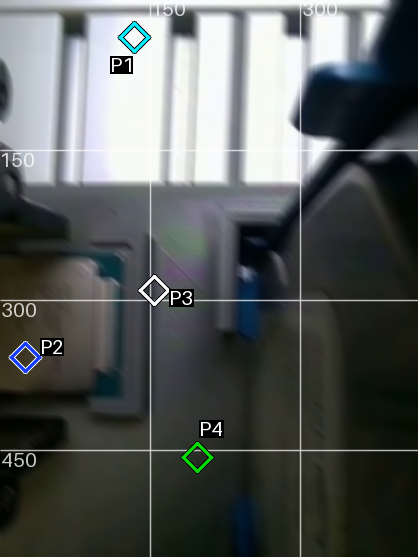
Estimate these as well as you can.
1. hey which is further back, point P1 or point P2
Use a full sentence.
Of point P1 and point P2, the more distant from the viewpoint is point P1.
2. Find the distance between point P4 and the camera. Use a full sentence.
The camera sees point P4 at a depth of 16.4 cm.
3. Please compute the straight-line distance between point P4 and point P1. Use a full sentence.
The 3D distance between point P4 and point P1 comes to 14.5 cm.
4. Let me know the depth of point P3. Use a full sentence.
Measured from the camera, point P3 is 16.6 cm away.
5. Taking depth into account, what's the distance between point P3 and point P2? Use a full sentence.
The direct distance between point P3 and point P2 works out to 4.5 cm.
